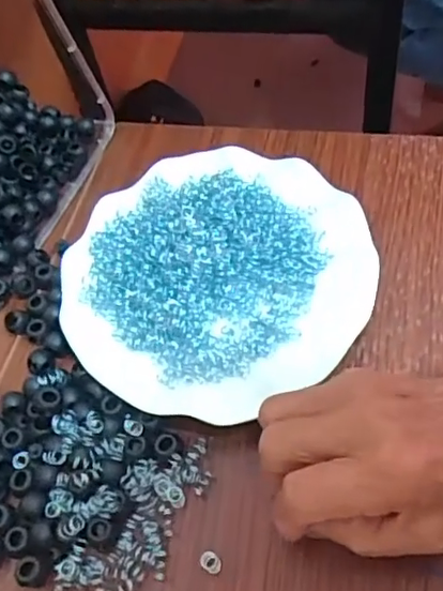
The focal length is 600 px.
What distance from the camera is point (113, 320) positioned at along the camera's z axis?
1.153ft

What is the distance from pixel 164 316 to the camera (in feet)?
1.14

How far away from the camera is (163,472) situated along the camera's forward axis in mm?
311

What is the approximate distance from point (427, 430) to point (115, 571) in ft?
0.54

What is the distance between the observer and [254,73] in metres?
1.30

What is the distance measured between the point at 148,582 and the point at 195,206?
20.9cm

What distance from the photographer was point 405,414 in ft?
0.81

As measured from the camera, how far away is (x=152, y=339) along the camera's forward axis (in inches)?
13.49

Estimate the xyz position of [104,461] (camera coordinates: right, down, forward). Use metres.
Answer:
(-0.061, 0.086, 0.314)

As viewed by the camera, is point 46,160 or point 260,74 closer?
point 46,160

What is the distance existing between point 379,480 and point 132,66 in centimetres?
124.6

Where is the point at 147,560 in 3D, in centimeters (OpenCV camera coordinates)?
(-3.6, 12.8, 29.3)

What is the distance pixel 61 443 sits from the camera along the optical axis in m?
0.32

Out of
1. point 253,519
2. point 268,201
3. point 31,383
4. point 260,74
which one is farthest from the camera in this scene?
point 260,74

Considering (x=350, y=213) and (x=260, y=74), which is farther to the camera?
(x=260, y=74)

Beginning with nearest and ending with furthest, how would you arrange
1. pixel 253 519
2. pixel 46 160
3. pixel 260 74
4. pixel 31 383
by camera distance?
pixel 253 519 < pixel 31 383 < pixel 46 160 < pixel 260 74

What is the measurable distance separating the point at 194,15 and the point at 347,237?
370 mm

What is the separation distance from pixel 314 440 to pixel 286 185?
0.19m

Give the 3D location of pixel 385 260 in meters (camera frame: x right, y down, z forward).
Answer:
(0.103, -0.022, 0.374)

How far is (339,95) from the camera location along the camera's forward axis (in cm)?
142.3

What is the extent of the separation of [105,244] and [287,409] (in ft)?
0.55

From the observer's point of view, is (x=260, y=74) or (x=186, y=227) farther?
(x=260, y=74)

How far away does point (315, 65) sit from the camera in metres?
1.32
